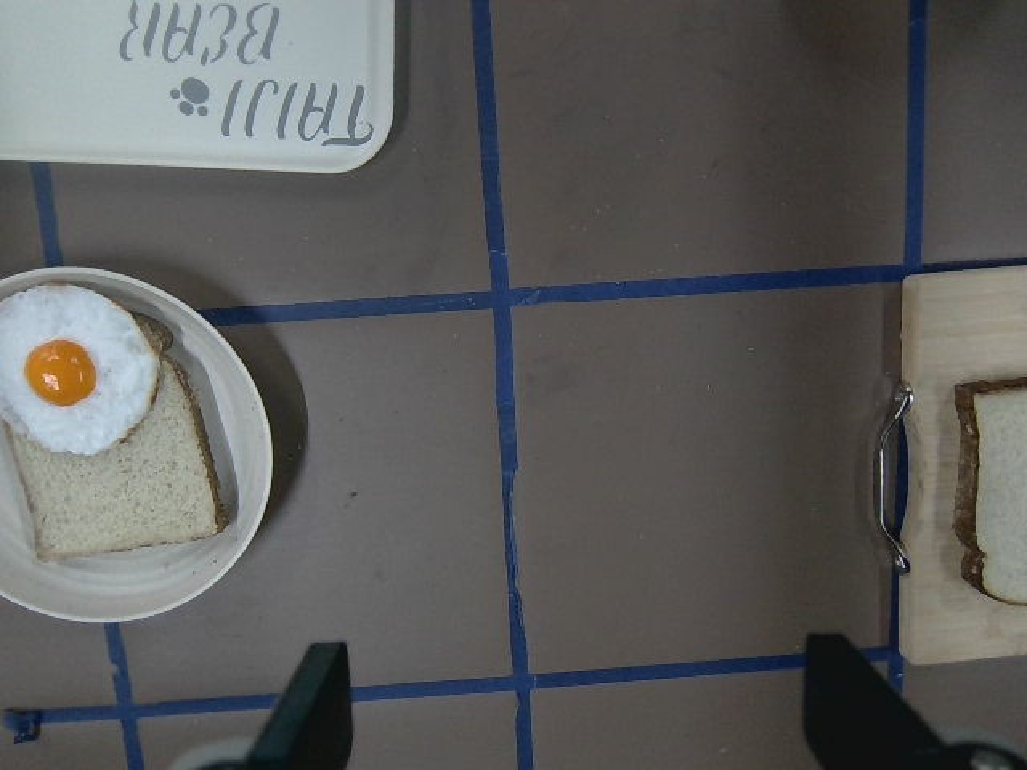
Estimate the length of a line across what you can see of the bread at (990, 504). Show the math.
True size ≈ 12.6 cm
Edge pixels: (990, 382), (990, 595)
Apparent size = 595 - 382 = 213 px
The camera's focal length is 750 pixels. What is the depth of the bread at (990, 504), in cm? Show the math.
Distance = focal length × true size / apparent size = 750 × 12.6 / 213 = 44.4 cm
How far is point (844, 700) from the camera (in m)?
0.13
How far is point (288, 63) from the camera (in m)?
0.40
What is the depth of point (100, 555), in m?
0.44
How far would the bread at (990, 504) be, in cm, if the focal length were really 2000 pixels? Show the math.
Distance = focal length × true size / apparent size = 2000 × 12.6 / 213 = 118.3 cm
